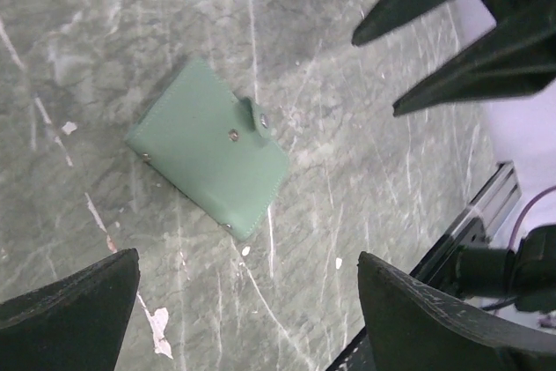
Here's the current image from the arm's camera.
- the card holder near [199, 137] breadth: 104 mm
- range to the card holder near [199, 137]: 245 mm
